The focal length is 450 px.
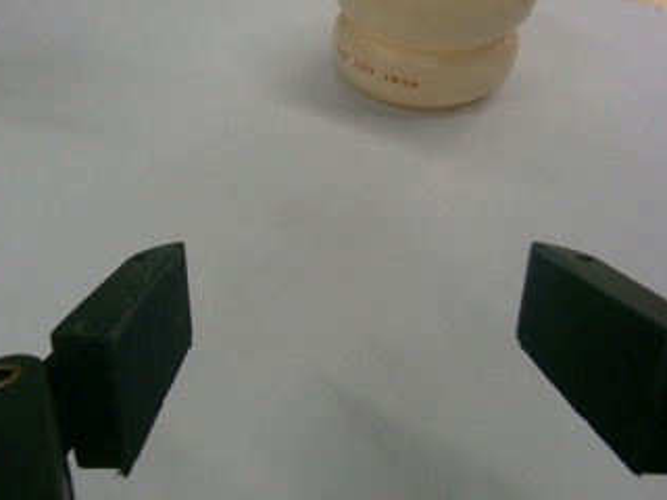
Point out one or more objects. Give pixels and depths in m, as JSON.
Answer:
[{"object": "cream round jar", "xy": [432, 53], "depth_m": 0.222}]

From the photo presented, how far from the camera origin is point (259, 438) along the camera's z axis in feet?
0.474

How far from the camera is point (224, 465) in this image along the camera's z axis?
13.9 centimetres

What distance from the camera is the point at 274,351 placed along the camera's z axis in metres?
0.162

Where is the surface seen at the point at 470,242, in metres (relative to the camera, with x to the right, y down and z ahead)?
(0.057, -0.003, 0.194)

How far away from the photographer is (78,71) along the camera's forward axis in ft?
0.888

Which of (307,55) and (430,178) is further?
(307,55)

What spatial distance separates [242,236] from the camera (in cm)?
19.4

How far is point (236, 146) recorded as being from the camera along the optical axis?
0.229 meters

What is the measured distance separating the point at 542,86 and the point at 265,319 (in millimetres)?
211

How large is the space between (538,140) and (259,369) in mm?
181

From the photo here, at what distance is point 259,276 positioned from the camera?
182 mm

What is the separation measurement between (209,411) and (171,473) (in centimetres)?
2.1

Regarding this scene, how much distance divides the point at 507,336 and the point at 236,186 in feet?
0.435

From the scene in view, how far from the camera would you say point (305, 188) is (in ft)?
0.695

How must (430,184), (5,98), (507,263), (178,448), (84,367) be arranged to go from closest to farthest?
(84,367)
(178,448)
(507,263)
(430,184)
(5,98)

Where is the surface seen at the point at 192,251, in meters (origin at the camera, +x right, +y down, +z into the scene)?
(-0.060, 0.000, 0.189)

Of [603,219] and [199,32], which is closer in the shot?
[603,219]
